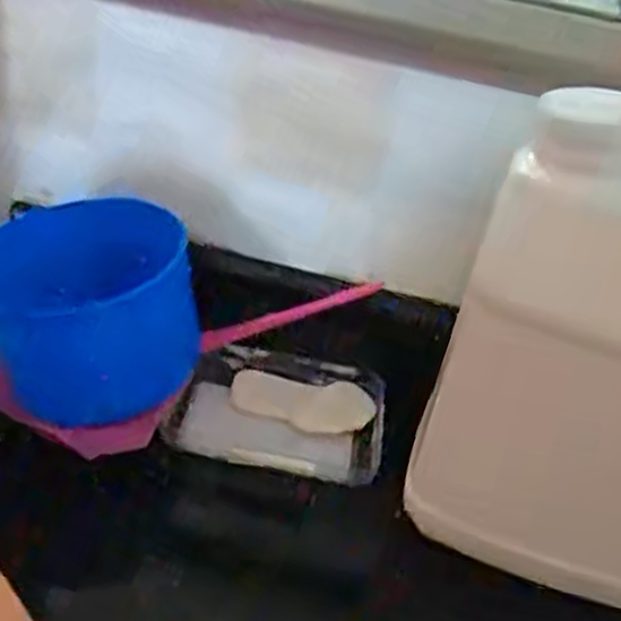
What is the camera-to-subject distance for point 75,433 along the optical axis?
420 millimetres

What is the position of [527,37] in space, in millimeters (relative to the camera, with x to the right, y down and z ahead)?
(90, -113, 360)

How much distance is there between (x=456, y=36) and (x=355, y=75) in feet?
0.195

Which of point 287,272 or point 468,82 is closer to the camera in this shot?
point 468,82

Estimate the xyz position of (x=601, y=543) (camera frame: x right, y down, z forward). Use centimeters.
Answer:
(13.1, 10.5, 39.1)

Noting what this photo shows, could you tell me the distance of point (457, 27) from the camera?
0.367 meters

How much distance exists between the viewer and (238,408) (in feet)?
1.618

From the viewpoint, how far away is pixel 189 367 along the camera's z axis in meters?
0.410

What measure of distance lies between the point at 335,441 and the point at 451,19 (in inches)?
8.89

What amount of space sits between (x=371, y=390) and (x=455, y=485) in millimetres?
107

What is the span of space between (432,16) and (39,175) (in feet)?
0.805

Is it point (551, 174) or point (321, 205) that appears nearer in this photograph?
point (551, 174)

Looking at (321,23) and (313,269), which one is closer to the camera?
(321,23)

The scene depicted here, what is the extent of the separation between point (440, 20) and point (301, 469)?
9.06 inches

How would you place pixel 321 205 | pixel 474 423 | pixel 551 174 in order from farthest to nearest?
pixel 321 205
pixel 474 423
pixel 551 174

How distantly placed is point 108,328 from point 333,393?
14.7 cm

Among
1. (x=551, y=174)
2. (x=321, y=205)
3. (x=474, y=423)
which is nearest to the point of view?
(x=551, y=174)

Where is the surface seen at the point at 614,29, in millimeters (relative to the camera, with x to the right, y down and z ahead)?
(123, -114, 352)

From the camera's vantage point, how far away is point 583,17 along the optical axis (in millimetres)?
361

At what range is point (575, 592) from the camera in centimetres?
41.4

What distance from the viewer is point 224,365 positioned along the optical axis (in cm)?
50.6

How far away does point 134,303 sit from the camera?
40.1cm

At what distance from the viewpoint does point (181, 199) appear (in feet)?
1.590
